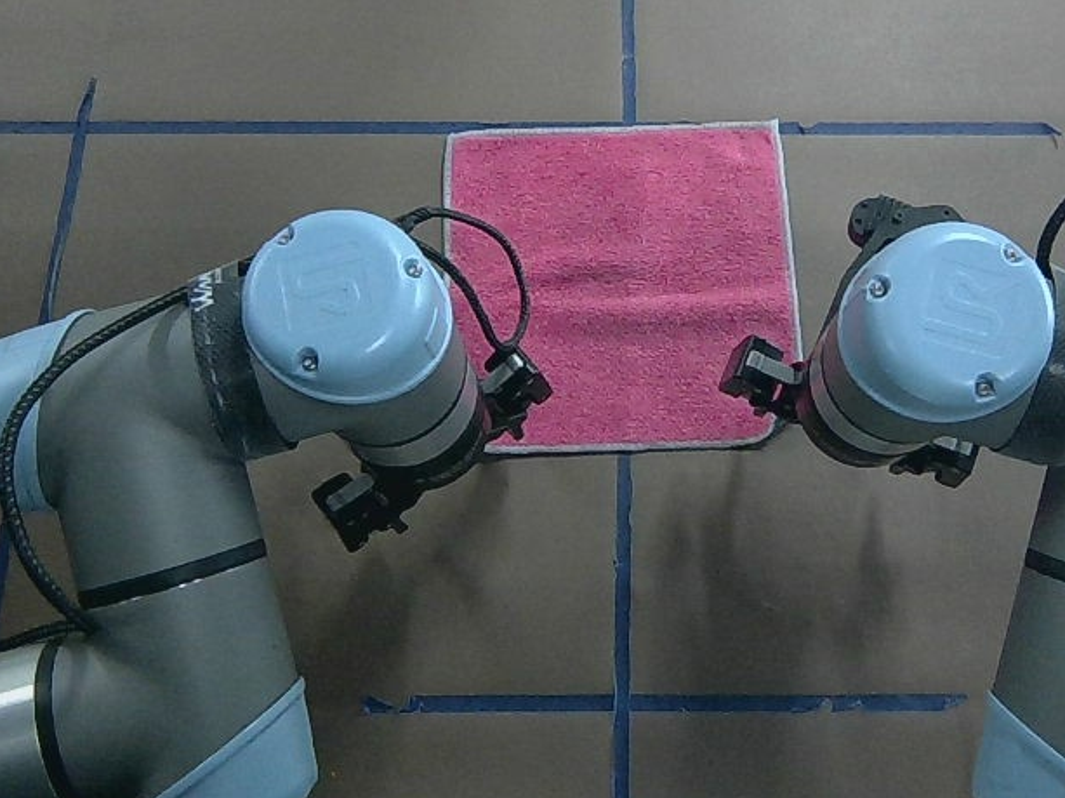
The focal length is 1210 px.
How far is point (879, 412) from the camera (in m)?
0.515
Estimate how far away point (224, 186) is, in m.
0.879
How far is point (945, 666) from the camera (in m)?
0.766
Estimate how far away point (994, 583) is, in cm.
78.8
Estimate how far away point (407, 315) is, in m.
0.476
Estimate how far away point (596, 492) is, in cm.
80.0
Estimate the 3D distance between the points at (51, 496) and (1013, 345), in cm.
38.6
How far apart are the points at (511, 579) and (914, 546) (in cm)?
26.2
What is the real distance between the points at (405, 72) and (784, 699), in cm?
52.0
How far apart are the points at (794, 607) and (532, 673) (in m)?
0.172
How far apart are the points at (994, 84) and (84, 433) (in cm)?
67.9
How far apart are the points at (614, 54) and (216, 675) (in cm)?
56.6
